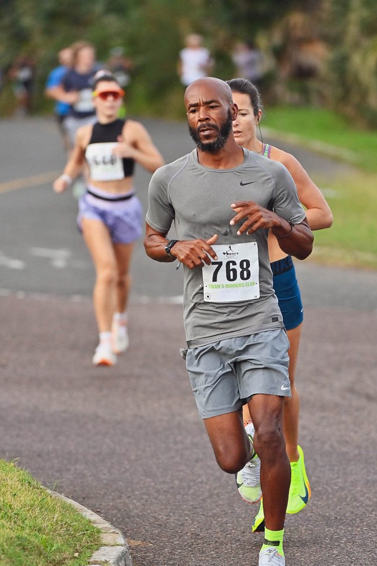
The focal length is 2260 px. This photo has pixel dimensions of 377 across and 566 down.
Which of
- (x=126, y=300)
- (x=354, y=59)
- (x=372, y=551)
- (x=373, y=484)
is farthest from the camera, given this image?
(x=354, y=59)

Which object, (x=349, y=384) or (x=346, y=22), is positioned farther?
(x=346, y=22)

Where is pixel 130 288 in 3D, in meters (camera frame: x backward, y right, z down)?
(-25.71, -0.65, 0.06)

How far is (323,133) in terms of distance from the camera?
205ft

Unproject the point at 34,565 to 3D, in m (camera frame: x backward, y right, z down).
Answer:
(-8.78, -0.60, 1.10)

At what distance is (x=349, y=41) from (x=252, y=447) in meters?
52.4

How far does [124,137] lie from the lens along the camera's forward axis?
60.1ft

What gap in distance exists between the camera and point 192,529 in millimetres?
11044

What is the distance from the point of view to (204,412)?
9.73 metres

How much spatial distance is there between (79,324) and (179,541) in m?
10.8

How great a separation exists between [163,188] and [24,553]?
1.79 meters

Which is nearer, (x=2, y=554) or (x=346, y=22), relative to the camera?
(x=2, y=554)

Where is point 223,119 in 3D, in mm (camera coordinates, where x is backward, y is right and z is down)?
(-9506, 145, -686)

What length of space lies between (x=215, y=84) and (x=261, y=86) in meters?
66.4

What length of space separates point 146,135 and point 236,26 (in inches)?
2237

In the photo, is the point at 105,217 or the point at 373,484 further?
the point at 105,217

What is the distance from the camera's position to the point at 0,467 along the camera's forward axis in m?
11.2

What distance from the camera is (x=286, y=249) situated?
9858 millimetres

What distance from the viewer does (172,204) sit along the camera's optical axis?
981 cm

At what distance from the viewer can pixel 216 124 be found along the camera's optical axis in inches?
373

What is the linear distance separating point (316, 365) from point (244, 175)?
8997 mm

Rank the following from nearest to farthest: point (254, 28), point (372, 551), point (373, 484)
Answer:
1. point (372, 551)
2. point (373, 484)
3. point (254, 28)

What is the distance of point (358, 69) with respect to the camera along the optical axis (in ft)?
196
